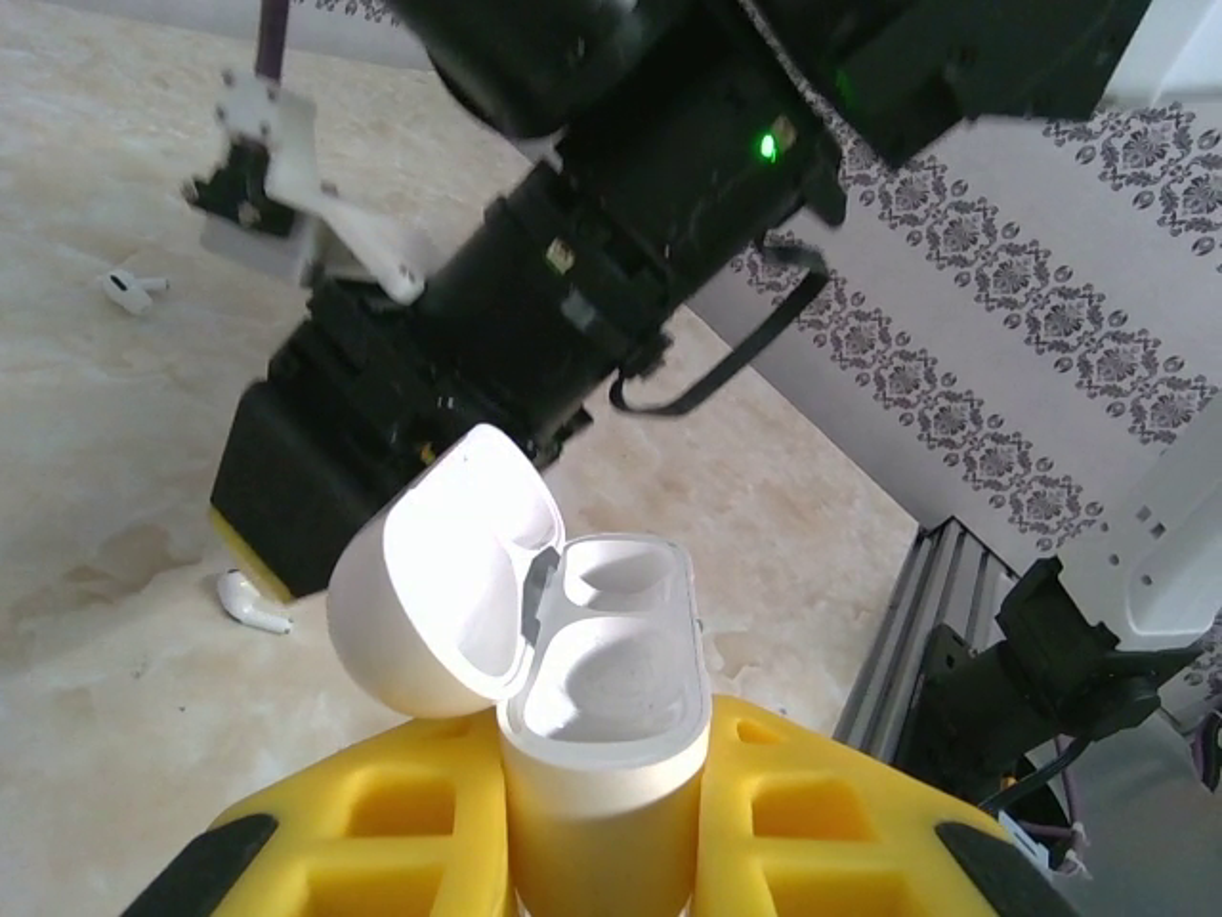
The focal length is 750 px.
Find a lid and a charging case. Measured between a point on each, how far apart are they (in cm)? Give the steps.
Lid: pixel (445, 577), depth ≈ 7.9 cm
Charging case: pixel (594, 755), depth ≈ 6.8 cm
Difference across the image ≈ 2.1 cm
Depth difference = 7.9 - 6.8 = 1.1 cm
Straight-line distance = √(difference across the image² + depth difference²) = √(2.1² + 1.1²) = 2.4 cm
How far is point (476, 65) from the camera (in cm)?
15.8
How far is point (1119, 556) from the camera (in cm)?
38.3
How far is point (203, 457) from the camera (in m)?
0.333
